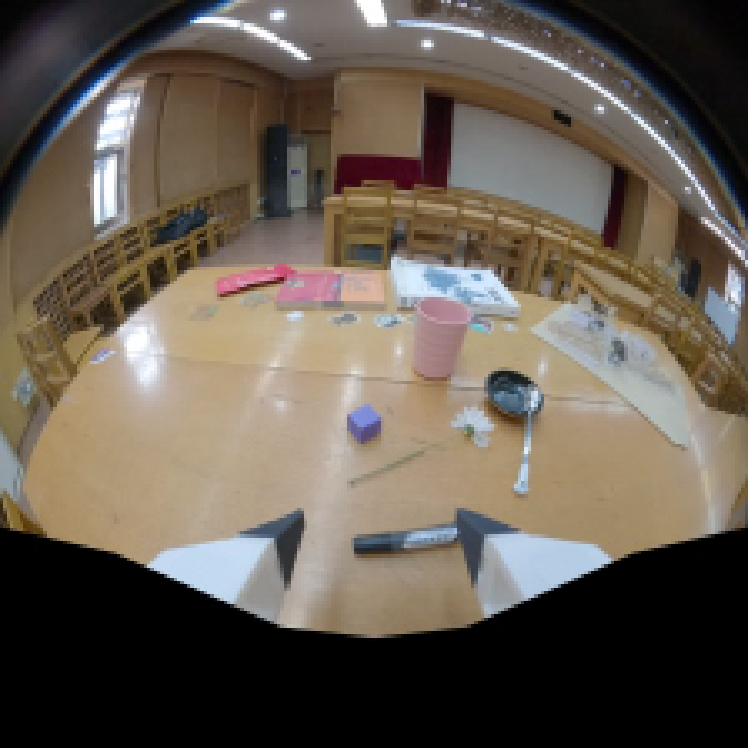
Q1. Tell me how long the cup @ [439, 322] is, end to end.
A1. 12 cm

Q2. How wide is the cup @ [439, 322], so I know how far to open the claw?
A2. 6 cm

Q3. depth of the purple cube @ [365, 422]
A3. 33 cm

Q4. Now find how far the purple cube @ [365, 422] is from the cup @ [439, 322].
A4. 16 cm

